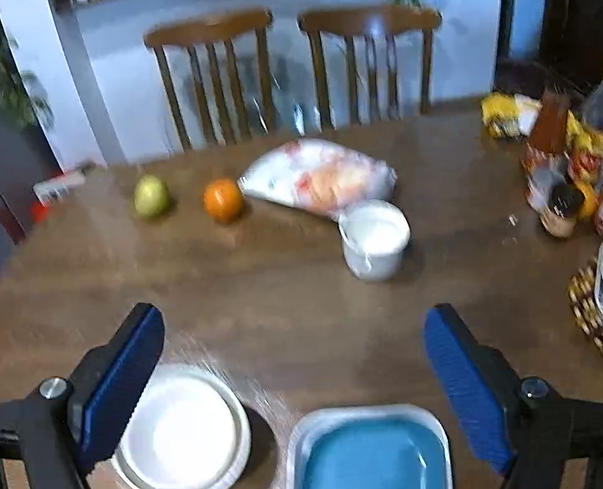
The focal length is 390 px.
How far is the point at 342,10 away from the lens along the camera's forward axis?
995 mm

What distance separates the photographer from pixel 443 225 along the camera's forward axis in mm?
547

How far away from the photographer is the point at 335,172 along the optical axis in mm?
571

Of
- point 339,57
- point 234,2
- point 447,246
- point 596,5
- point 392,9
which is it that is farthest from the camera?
point 596,5

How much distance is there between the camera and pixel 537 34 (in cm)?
273.0

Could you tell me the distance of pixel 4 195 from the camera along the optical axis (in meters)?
1.087

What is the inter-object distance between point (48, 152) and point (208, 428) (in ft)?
5.068

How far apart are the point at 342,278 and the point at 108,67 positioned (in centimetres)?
139.4

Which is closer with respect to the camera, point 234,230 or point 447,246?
point 447,246

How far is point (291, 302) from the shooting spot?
48.3 centimetres

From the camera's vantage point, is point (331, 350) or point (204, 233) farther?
point (204, 233)

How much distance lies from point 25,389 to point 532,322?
66.8 cm

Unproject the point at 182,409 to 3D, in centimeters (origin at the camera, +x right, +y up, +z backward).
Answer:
(-12.0, -17.1, -35.8)

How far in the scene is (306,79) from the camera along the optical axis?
148.4 centimetres

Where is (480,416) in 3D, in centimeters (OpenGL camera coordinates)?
(4.2, -4.2, -7.8)

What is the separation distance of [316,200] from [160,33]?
950mm

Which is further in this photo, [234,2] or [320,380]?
[234,2]

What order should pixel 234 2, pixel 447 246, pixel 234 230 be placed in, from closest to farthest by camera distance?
pixel 447 246
pixel 234 230
pixel 234 2

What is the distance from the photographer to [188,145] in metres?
1.355

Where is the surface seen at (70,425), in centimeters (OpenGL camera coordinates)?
(-5.0, -4.1, -6.7)

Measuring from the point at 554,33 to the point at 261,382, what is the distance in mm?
3931

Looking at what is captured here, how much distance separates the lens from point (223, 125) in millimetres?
1343

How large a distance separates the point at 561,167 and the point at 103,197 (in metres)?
0.835
